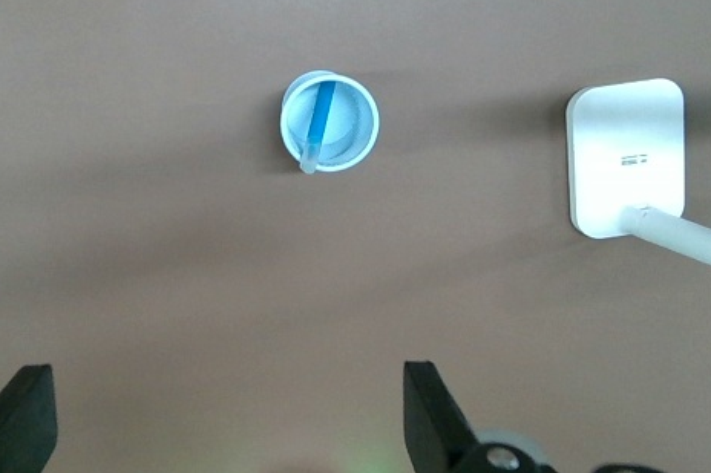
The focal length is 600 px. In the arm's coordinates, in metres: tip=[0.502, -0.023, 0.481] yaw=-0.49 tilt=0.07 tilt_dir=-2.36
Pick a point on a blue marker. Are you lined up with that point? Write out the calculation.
Blue marker: at (324, 97)
Where the gripper would land: (263, 131)
Error right in the picture ≈ 0.061 m
Error up in the picture ≈ 0.041 m
Picture right, in the arm's axes = (cos(yaw), sin(yaw)) = (cos(-0.49), sin(-0.49)) = (0.882, -0.471)
Picture up, in the arm's axes = (-sin(yaw), cos(yaw)) = (0.471, 0.882)
Move = error right · picture right + error up · picture up = 0.061 · (0.882, -0.471) + 0.041 · (0.471, 0.882) = (0.073, 0.007) m
Goal = tip + move = (0.502, -0.023) + (0.073, 0.007) = (0.575, -0.016) m
Length of the move = √(0.073² + 0.007²) = 0.073 m
Lined up (within 0.02 m)? 0.073 ≥ 0.02, so no
